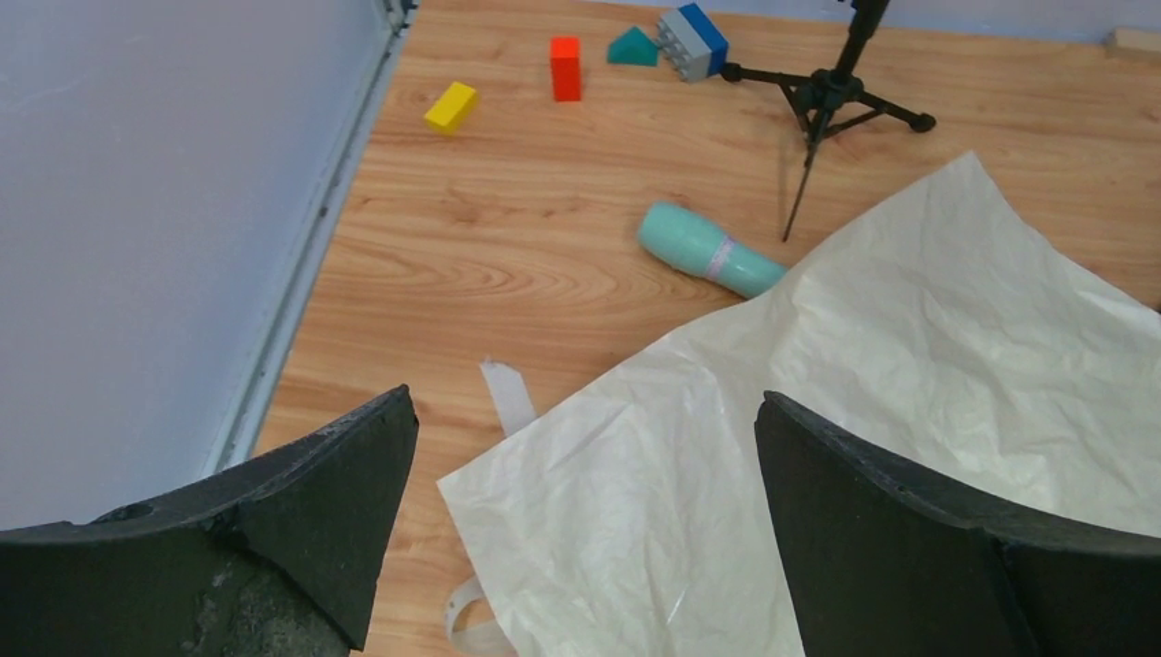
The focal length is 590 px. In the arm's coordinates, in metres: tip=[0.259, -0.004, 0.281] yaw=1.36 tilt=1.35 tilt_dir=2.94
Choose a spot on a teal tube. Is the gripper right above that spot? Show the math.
Teal tube: pixel (683, 238)
Spot straight below the gripper: (598, 534)
Error right in the image ≈ 0.063 m
Error up in the image ≈ 0.211 m
Image right, in the arm's axes = (cos(yaw), sin(yaw)) = (cos(1.36), sin(1.36)) = (0.209, 0.978)
Image up, in the arm's axes = (-sin(yaw), cos(yaw)) = (-0.978, 0.209)
Move = error right · image right + error up · image up = 0.063 · (0.209, 0.978) + 0.211 · (-0.978, 0.209) = (-0.193, 0.106) m
Target = tip + move = (0.259, -0.004) + (-0.193, 0.106) = (0.066, 0.102) m
Length of the move = √((-0.193)² + 0.106²) = 0.220 m
Lined up (within 0.02 m)? 0.220 ≥ 0.02, so no
